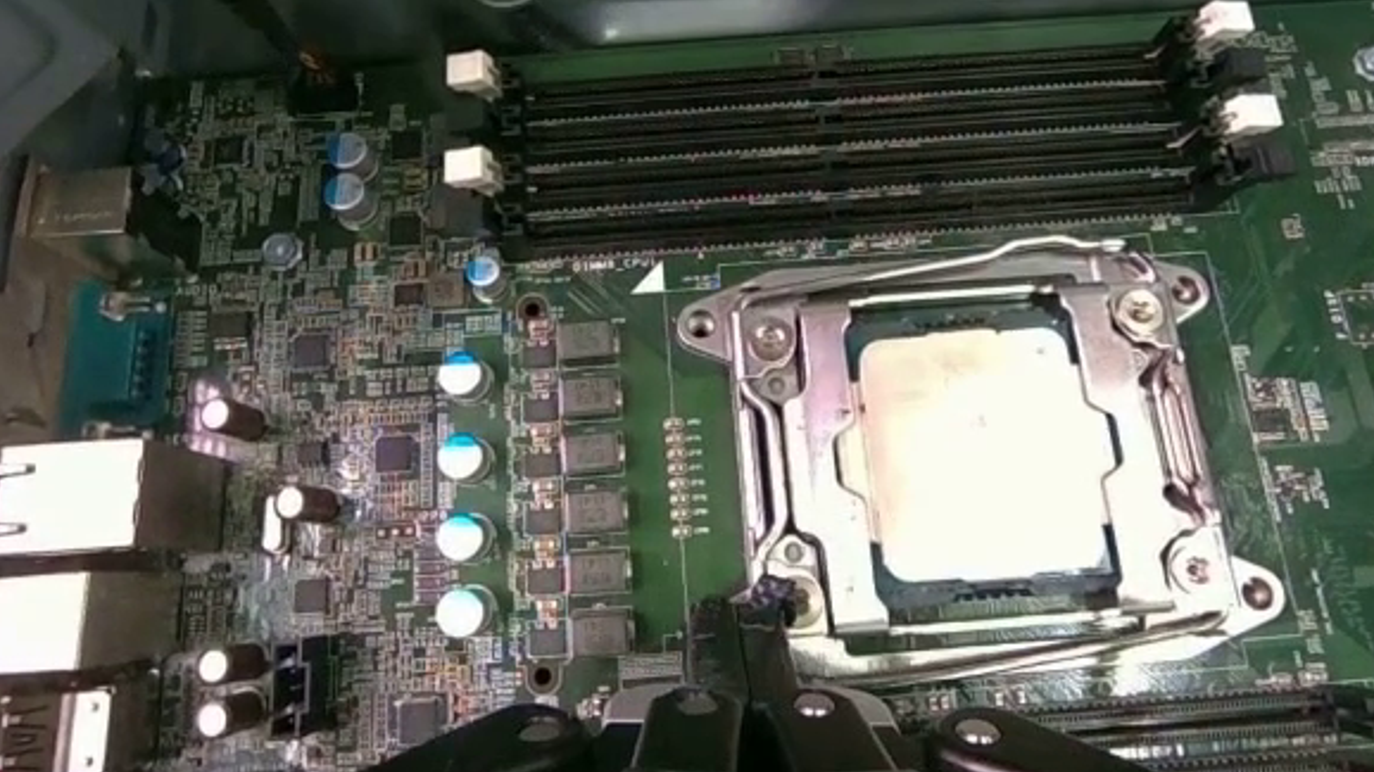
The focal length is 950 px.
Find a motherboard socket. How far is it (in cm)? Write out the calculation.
Pixel: (980, 452)
Edge pixels: (746, 494), (1203, 437)
Apparent size = √((1203 − 746)² + (494 − 437)²) = 461 px
Real size ≈ 8.4 cm
Depth = focal length × real size ÷ apparent size = 950 × 8.4 ÷ 461 = 17.3 cm
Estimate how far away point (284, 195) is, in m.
0.193
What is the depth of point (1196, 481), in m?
0.168
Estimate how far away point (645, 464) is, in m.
0.175
